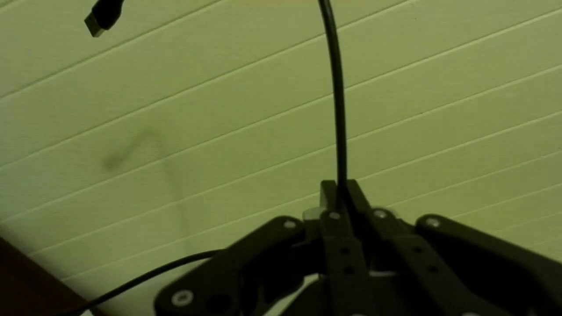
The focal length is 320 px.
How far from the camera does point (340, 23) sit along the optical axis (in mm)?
412

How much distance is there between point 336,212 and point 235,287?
0.180 ft

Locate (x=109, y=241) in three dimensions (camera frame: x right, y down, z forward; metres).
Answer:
(-0.321, 0.152, 0.598)

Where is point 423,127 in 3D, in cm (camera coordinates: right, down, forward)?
(21.7, -5.1, 50.1)

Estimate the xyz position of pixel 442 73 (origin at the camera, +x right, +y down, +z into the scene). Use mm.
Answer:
(225, -122, 456)

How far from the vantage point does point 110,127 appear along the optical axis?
47.3 cm

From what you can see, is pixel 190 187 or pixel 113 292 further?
pixel 113 292

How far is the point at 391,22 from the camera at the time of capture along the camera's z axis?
0.414 m

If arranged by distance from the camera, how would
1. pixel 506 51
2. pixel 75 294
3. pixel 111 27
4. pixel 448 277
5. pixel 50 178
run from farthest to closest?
pixel 75 294, pixel 50 178, pixel 506 51, pixel 111 27, pixel 448 277

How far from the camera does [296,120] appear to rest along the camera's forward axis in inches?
19.15

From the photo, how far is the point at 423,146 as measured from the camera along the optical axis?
1.708 ft

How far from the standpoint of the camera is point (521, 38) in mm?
436

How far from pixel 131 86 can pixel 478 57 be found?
1.575 ft

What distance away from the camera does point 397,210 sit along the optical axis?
591 mm

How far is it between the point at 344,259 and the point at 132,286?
70.5 centimetres

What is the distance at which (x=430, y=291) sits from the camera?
79 millimetres

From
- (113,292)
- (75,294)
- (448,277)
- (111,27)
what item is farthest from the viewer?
(113,292)

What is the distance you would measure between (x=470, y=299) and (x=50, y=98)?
0.529 metres

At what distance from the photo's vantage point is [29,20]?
389mm

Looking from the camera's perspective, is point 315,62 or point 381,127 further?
point 381,127

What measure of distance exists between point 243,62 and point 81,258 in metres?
0.496

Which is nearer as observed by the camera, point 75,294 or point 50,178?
point 50,178

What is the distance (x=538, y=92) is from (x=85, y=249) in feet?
2.644
